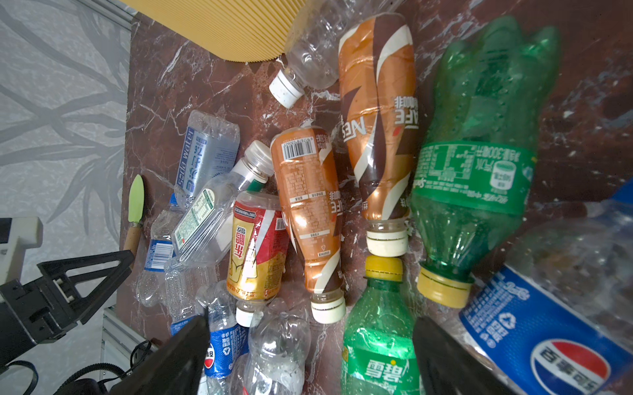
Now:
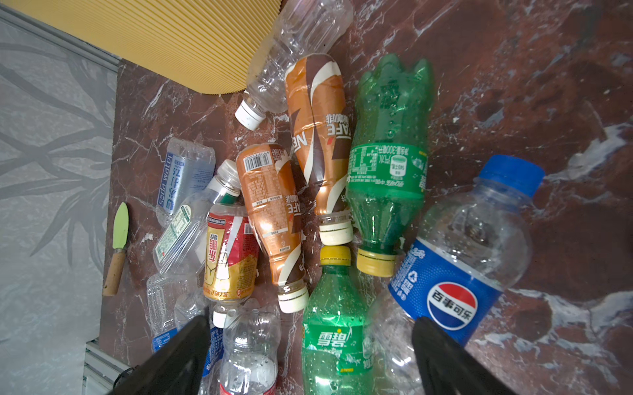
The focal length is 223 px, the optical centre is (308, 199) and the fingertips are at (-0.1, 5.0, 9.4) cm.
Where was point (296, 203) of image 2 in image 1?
[339, 200]
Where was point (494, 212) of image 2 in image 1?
out of view
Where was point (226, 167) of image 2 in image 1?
[255, 149]
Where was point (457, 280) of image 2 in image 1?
[579, 338]
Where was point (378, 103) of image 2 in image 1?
[481, 86]
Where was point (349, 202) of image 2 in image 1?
[409, 207]
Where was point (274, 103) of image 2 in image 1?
[317, 76]
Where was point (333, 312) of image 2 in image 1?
[385, 339]
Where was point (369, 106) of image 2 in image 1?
[464, 89]
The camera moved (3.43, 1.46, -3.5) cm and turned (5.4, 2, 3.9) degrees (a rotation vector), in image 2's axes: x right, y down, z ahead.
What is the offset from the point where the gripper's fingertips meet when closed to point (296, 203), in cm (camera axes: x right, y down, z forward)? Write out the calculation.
Match in image 1: (339, 200)
Lens distortion: small
Without the rotation = (339, 200) rotated by (-5.4, -2, -3.9) degrees = (332, 219)
Shift in x = 332 - 296 = 36 px
Pixels from centre = 332 - 308 = 24 px
Depth = (focal length * move right - pixels from centre * move ahead) / shift = (223 * 3.43 - 24 * (-3.5)) / 36 = (764.89 - (-84)) / 36 = 848.89 / 36 = 23.6 cm
Right of the camera = (x - centre x) * depth / focal length = (296 - 308) * 23.6 / 223 = -1.3 cm
Down from the camera = (y - centre y) * depth / focal length = (203 - 199) * 23.6 / 223 = 0.4 cm
From the fingertips = (right, down, depth) - fingertips = (-1.3, 0.4, 23.6) - (-0.1, 5.0, 9.4) = (-1.2, -4.6, 14.2) cm
Would closing now pinch that exact spot? no
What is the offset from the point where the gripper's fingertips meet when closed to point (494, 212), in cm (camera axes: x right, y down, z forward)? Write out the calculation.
Match in image 1: out of view, so can't triangulate
Depth by eye ~ 13.4 cm
Right of the camera = (x - centre x) * depth / focal length = (494 - 308) * 13.4 / 223 = 11.2 cm
Down from the camera = (y - centre y) * depth / focal length = (212 - 199) * 13.4 / 223 = 0.8 cm
From the fingertips = (right, down, depth) - fingertips = (11.2, 0.8, 13.4) - (-0.1, 5.0, 9.4) = (11.3, -4.2, 4.0) cm
Would closing now pinch that exact spot? no
